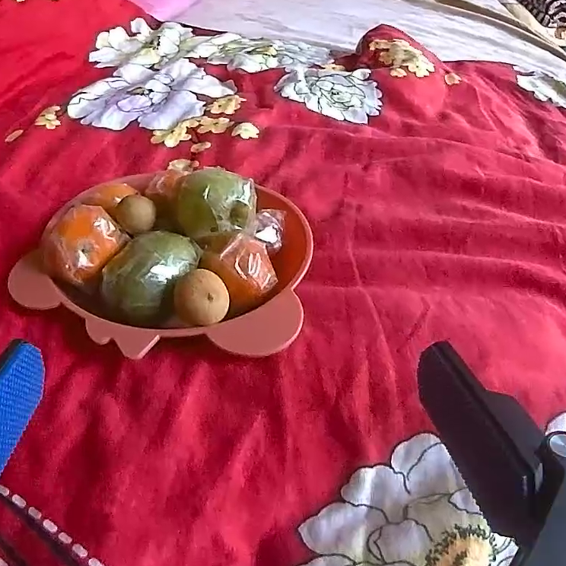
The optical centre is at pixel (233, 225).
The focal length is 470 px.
Where in 3D space is the large white printed flower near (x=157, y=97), relative to the camera? Use the camera axes x right, y down, z forward and give the answer in m.
Answer: (-0.069, -0.112, 0.431)
